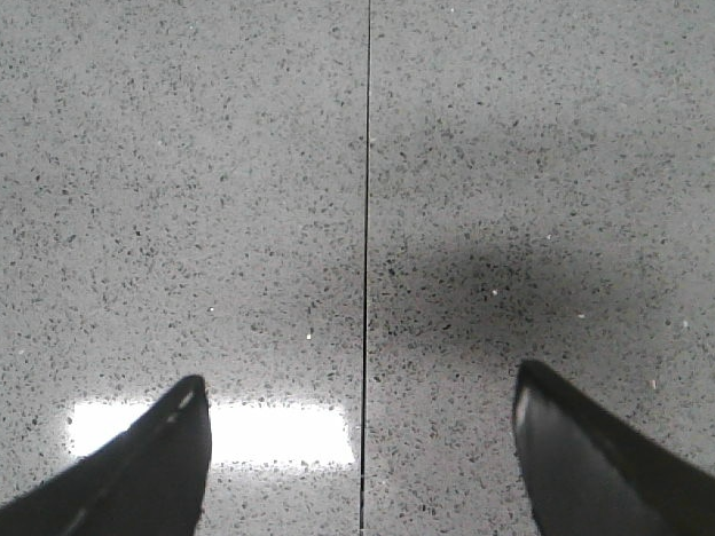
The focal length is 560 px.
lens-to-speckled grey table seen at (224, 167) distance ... 11.9 inches
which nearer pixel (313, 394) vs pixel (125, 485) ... Pixel (125, 485)
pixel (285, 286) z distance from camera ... 11.6 inches
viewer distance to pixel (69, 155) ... 11.9 inches
